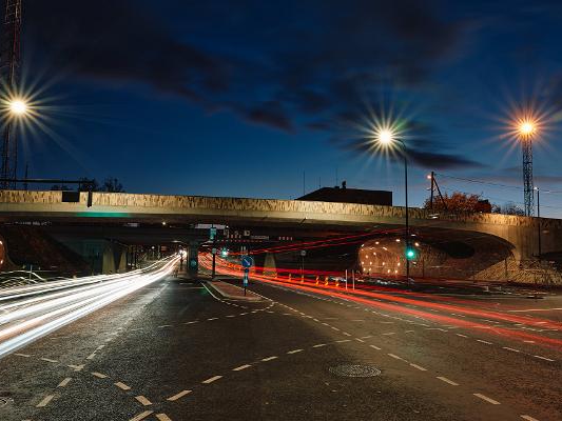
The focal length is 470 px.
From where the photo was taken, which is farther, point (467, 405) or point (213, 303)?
point (213, 303)

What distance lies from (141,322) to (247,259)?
11.1m

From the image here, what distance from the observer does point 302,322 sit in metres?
17.2

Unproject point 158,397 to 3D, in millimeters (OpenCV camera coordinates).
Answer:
(-1963, 3008, 7595)

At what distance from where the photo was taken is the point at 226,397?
7554 mm

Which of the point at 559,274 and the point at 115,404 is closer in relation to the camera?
the point at 115,404

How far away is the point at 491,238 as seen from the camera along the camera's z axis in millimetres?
57643

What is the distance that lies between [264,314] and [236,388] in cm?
1210

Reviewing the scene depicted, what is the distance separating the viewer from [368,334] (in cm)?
1427

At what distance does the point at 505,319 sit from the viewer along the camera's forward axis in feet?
60.7

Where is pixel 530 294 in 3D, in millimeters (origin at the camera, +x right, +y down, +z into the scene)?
(18159, 6094, 33701)

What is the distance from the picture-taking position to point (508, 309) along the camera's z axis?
73.7 ft

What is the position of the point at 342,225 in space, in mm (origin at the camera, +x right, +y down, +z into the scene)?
(6916, 1733, 52881)

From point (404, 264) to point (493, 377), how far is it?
61543 millimetres

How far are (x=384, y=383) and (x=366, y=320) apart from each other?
947 centimetres

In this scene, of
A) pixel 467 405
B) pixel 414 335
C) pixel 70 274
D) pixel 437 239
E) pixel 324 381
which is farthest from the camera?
pixel 437 239

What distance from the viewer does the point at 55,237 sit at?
2893 inches

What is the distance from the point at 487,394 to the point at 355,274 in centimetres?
6412

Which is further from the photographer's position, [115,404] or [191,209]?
[191,209]

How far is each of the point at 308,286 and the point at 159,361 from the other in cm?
3409

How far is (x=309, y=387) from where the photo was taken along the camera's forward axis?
812 cm

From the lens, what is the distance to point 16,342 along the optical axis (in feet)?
41.1

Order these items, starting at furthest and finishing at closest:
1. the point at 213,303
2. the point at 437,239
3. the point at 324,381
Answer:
the point at 437,239 → the point at 213,303 → the point at 324,381
